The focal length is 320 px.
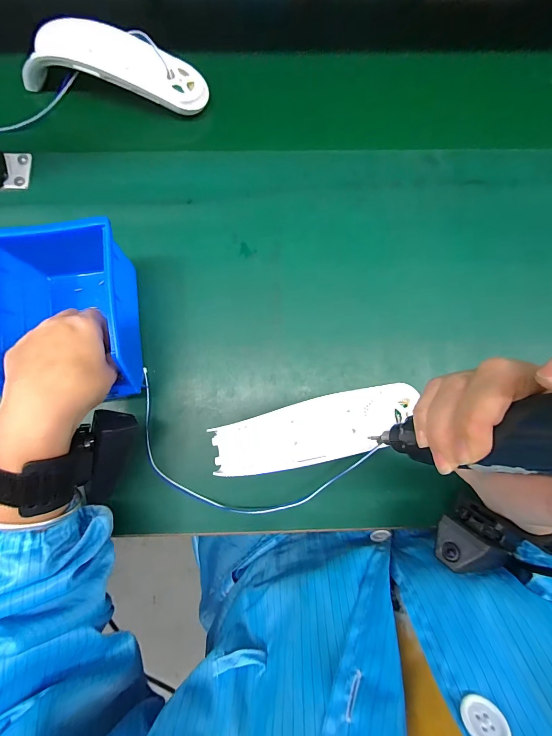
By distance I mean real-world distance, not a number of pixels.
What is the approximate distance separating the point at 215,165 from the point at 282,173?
73 mm

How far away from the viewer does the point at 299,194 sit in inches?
13.08

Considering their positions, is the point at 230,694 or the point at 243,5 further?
the point at 243,5

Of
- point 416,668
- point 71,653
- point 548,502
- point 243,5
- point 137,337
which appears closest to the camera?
point 548,502

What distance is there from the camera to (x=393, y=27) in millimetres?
901

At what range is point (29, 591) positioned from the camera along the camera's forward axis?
0.189 metres

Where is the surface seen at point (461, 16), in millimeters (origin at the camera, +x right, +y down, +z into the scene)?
(511, -971, 871)

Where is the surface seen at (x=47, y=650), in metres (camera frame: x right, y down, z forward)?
(-0.147, 0.182, 0.203)

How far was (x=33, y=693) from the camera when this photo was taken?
199mm

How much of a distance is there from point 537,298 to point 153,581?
3.764 ft

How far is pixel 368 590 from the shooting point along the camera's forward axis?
22.4 cm

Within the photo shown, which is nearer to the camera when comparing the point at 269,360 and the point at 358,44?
the point at 269,360

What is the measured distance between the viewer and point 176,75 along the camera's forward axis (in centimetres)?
32.8

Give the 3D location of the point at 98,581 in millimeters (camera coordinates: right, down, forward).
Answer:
(-134, 161, 238)

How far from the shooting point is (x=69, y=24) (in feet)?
1.049

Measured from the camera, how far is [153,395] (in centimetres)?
30.6

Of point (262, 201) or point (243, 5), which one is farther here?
point (243, 5)

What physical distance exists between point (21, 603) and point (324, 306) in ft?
1.028

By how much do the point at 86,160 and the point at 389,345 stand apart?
0.372 m

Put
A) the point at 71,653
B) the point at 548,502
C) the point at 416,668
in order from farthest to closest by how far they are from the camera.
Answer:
the point at 71,653 → the point at 416,668 → the point at 548,502

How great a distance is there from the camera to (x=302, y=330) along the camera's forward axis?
318mm

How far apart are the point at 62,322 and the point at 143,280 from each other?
10.2 centimetres

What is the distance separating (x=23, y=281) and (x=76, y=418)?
0.157m
